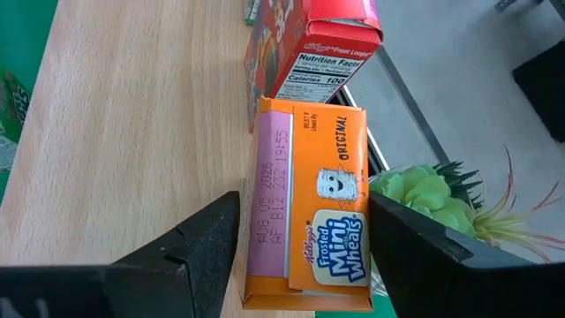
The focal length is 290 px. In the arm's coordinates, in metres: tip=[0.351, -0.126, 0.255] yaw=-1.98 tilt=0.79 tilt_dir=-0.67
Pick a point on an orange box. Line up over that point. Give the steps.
Orange box: pixel (308, 212)
Spot straight below the gripper: (307, 206)
Offset right in the picture: about -0.005 m
Offset up in the picture: about -0.006 m
Picture right, in the arm's axes = (cos(yaw), sin(yaw)) = (cos(-1.98), sin(-1.98)) = (-0.398, -0.917)
Picture up, in the arm's axes = (-sin(yaw), cos(yaw)) = (0.917, -0.398)
Move = offset right * picture right + offset up * picture up = -0.005 * (-0.398, -0.917) + (-0.006) * (0.917, -0.398) = (-0.004, 0.007) m
Goal = tip + move = (0.351, -0.126) + (-0.004, 0.007) = (0.347, -0.119) m
Distance to move = sqrt((-0.004)^2 + 0.007^2) = 0.008 m
Already lined up (within 0.02 m)? 0.008 < 0.02, so yes
